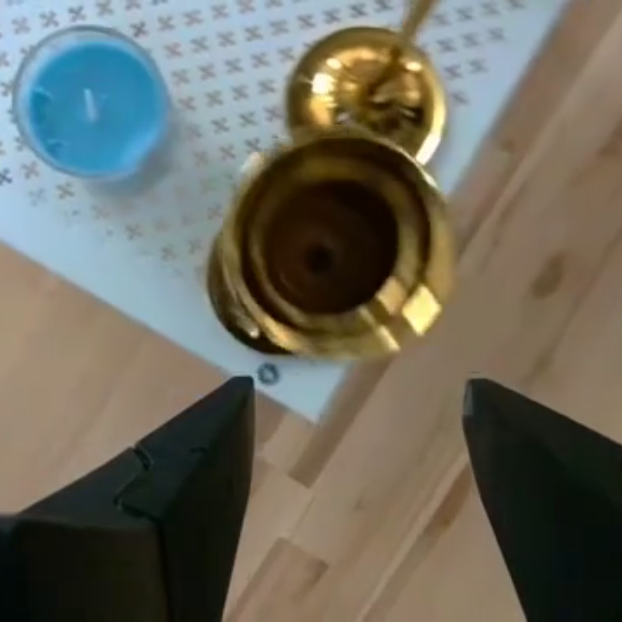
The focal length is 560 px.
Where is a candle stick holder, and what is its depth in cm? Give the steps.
Position in the image: (92, 101)
Endpoints: (14, 106), (170, 106)
Size in the image = 170 - 14 = 156 px
Real size ≈ 5.2 cm
Distance from the camera = focal length * real size / size in the image = 560 * 5.2 / 156 = 18.7 cm
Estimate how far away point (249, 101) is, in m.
0.234
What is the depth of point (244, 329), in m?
0.230
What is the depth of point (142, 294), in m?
0.234
